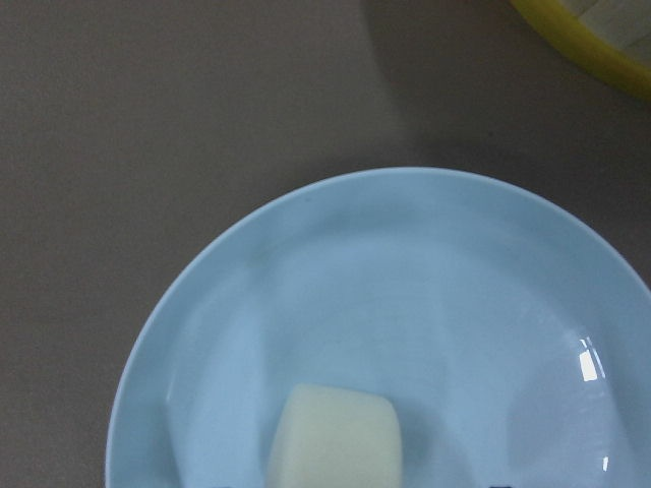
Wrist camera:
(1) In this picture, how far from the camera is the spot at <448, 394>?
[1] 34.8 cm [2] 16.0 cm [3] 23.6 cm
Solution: 2
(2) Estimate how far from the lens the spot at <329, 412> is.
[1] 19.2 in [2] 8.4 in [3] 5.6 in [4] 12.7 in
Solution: 3
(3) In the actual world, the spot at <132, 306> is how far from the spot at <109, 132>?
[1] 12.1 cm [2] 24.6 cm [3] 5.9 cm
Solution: 3
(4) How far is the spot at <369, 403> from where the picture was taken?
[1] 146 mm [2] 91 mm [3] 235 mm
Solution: 1
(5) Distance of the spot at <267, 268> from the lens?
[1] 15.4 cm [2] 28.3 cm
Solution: 1
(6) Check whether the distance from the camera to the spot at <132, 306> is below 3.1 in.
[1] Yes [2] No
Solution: 2
